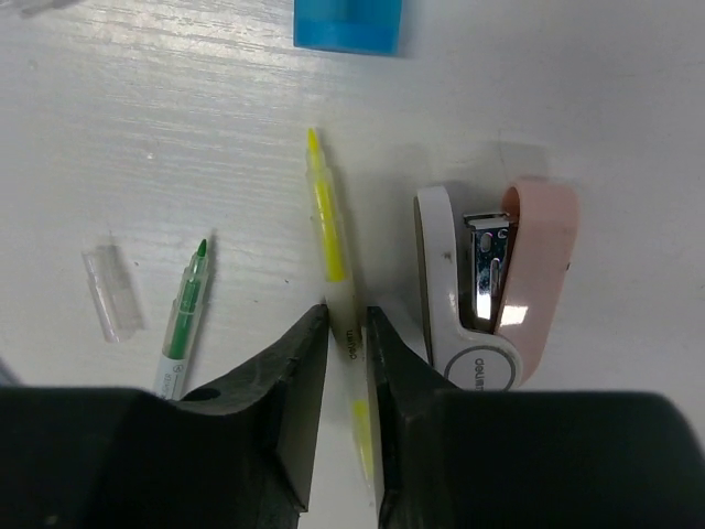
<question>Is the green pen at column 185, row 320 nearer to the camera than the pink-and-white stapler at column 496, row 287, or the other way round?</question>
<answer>pink-and-white stapler</answer>
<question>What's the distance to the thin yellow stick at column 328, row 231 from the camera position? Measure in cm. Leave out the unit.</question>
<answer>13.6</answer>
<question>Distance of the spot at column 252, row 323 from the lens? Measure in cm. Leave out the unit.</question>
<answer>15.3</answer>
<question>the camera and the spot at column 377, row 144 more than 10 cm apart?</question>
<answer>Yes</answer>
